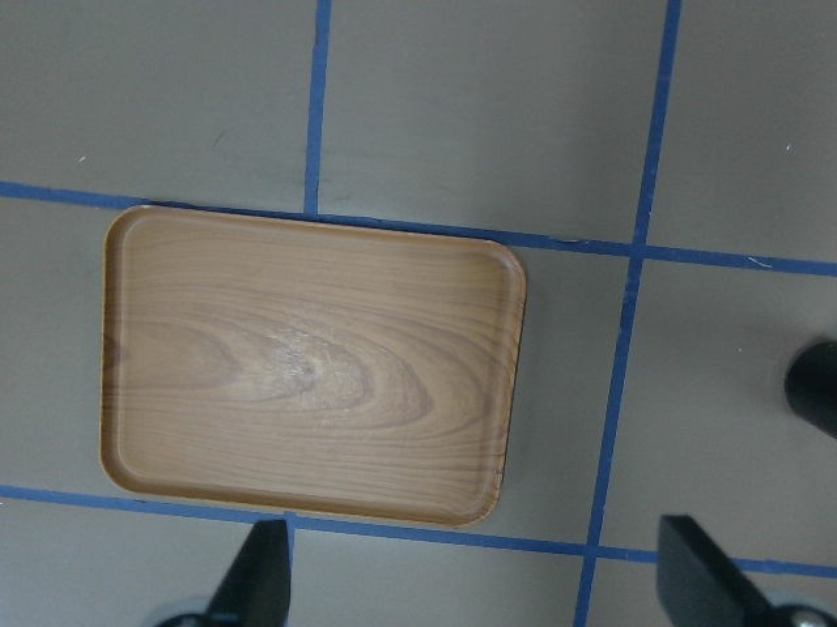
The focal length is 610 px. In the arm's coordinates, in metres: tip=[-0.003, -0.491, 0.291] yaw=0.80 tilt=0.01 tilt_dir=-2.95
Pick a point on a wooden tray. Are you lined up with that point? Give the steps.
Wooden tray: pixel (294, 365)
Where the gripper would land: (445, 348)
Gap right in the picture ≈ -0.115 m
Gap up in the picture ≈ -0.010 m
Picture right, in the arm's axes = (cos(yaw), sin(yaw)) = (cos(0.80), sin(0.80)) = (0.697, 0.717)
Picture up, in the arm's axes = (-sin(yaw), cos(yaw)) = (-0.717, 0.697)
Move = gap right × picture right + gap up × picture up = -0.115 × (0.697, 0.717) + (-0.010) × (-0.717, 0.697) = (-0.073, -0.089) m
New position = tip + move = (-0.003, -0.491) + (-0.073, -0.089) = (-0.076, -0.580) m
Distance to move = √((-0.073)² + (-0.089)²) = 0.115 m
Lined up (within 0.02 m)? 0.115 ≥ 0.02, so no
